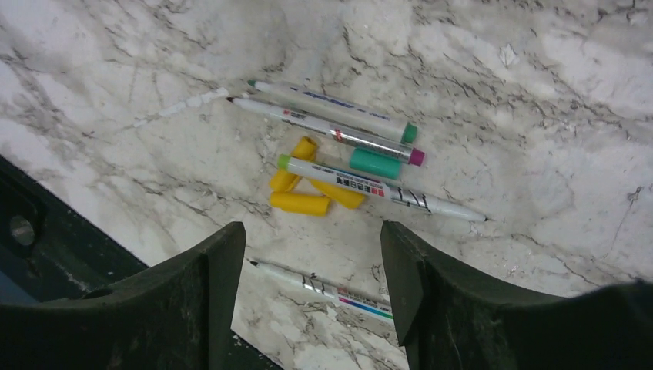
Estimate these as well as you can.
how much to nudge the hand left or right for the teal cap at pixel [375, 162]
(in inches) Right: 1.4 inches.
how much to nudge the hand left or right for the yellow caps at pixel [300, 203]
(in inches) Left: 0.4 inches.
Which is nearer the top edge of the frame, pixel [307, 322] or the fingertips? The fingertips.
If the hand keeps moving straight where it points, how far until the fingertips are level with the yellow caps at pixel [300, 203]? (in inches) 2.1 inches.
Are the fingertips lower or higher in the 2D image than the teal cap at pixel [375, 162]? Lower.
